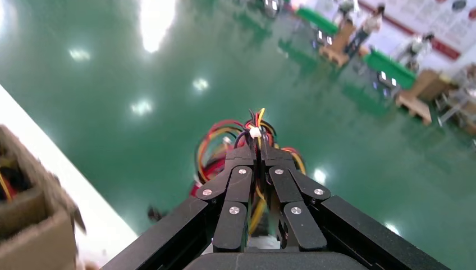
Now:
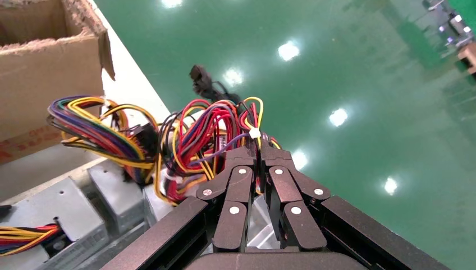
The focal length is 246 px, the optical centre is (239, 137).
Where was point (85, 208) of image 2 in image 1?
out of view
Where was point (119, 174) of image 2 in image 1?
out of view
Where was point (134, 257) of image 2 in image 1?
on the gripper
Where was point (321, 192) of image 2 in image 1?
on the gripper
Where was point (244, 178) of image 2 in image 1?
on the gripper
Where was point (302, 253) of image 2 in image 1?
on the gripper
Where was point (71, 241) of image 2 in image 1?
out of view
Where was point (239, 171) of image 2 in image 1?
on the gripper
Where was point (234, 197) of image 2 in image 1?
on the gripper
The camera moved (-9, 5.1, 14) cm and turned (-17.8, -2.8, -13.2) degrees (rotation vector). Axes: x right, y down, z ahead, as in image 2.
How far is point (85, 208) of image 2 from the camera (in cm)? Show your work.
Same point in image 1: out of view, so can't triangulate
Depth ≈ 25.5 cm
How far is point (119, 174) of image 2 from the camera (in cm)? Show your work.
Same point in image 1: out of view, so can't triangulate
Depth ≈ 28.3 cm
